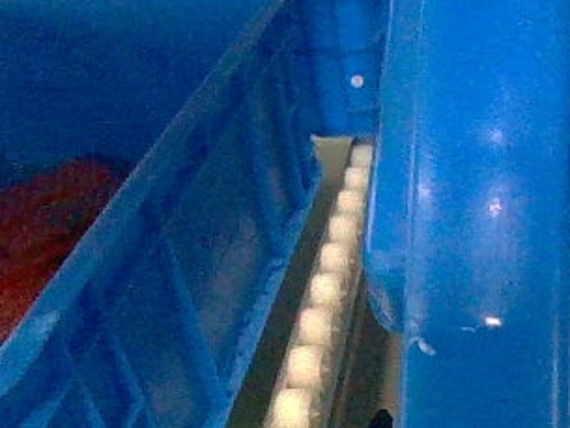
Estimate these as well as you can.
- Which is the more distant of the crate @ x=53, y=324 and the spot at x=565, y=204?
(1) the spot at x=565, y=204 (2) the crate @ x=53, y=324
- 2
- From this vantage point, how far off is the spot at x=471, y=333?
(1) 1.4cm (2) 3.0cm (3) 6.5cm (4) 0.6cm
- 3
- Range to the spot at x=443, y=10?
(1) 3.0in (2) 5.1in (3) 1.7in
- 1
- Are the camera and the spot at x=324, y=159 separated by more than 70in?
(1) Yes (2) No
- 2
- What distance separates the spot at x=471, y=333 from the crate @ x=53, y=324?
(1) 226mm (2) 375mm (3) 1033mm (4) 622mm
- 1
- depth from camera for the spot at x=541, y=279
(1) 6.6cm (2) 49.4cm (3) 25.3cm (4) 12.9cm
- 1
